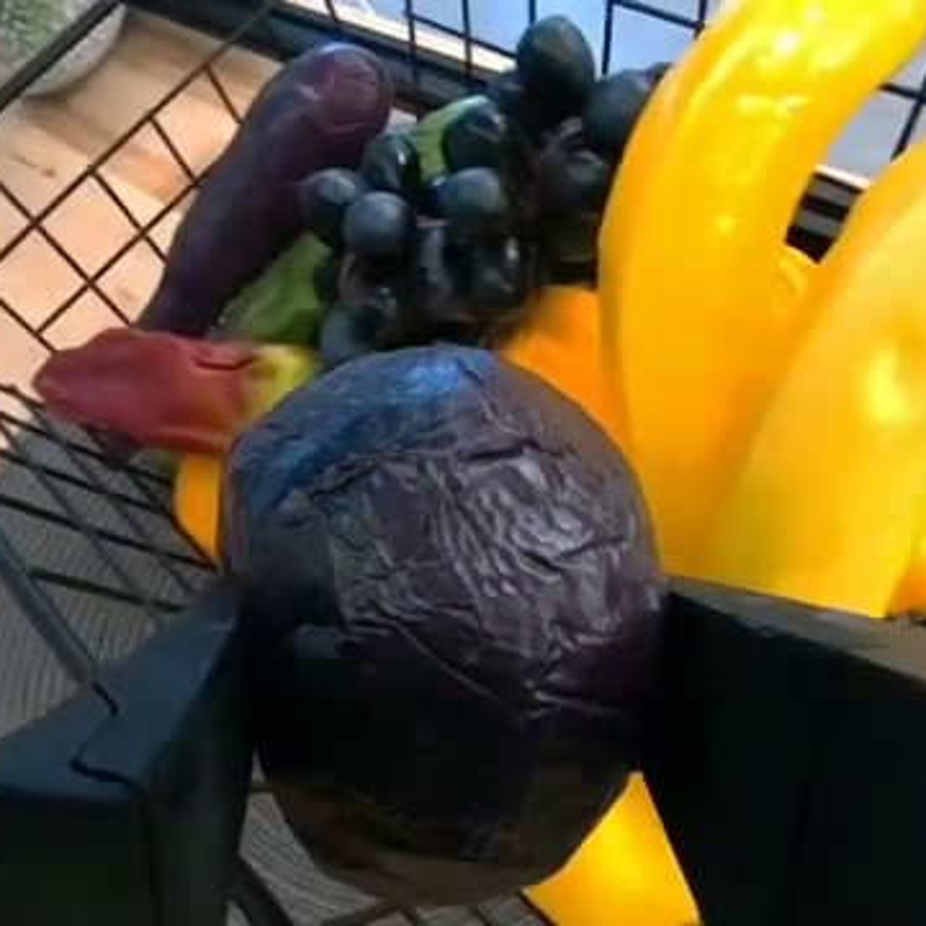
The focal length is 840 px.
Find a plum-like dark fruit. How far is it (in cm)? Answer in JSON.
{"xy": [330, 189], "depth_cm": 21.2}
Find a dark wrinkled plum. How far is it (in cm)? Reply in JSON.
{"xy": [441, 564], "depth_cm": 8.3}
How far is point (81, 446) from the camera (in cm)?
33.9
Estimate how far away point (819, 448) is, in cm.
13.9
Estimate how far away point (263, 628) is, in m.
0.088
